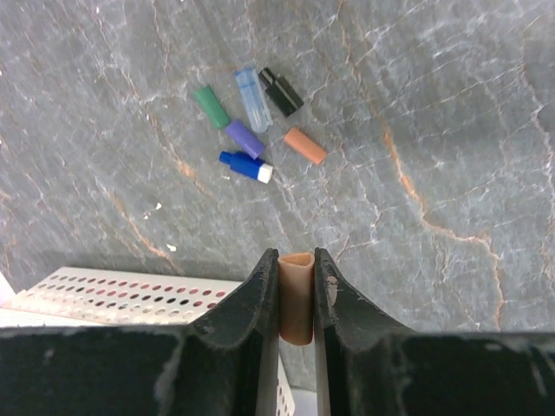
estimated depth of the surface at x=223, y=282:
364 mm.
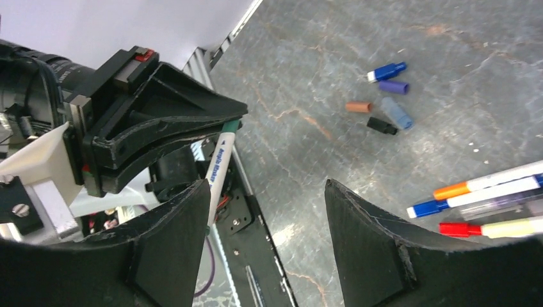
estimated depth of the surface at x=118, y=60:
192 mm.
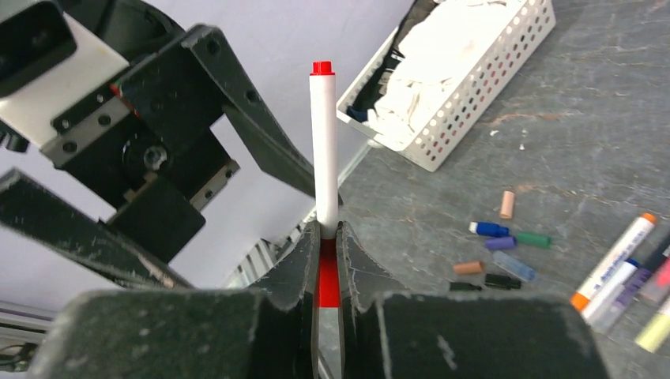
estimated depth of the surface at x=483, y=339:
31 mm.
